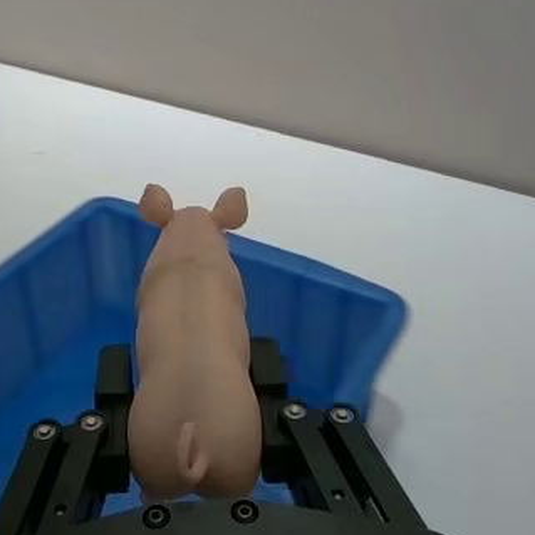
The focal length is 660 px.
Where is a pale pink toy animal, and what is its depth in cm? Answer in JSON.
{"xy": [193, 421], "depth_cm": 14.0}
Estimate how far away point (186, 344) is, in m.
0.152
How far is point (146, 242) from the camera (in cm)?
35.7
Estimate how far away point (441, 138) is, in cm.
50.9
